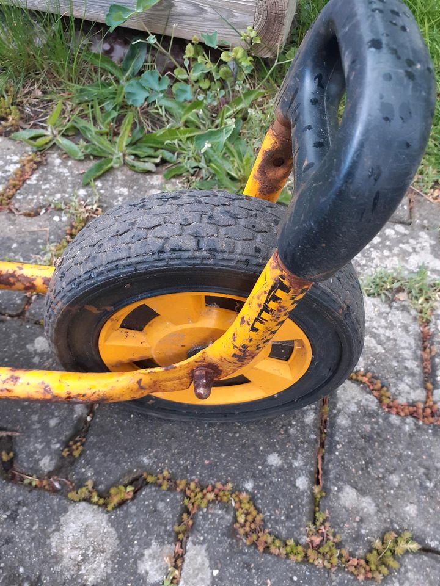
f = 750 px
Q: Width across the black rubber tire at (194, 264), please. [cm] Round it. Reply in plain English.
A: I'd put it at 22 cm.
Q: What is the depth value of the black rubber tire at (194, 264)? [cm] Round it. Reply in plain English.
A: Depth: 51 cm.
